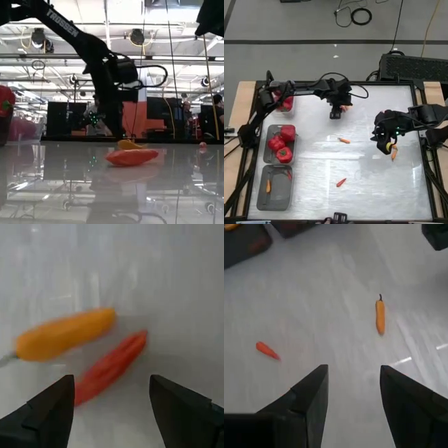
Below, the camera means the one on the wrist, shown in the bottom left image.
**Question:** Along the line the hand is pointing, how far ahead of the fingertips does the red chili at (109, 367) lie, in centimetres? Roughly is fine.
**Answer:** 1 cm

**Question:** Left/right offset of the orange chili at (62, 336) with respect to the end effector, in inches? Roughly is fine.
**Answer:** left: 1 in

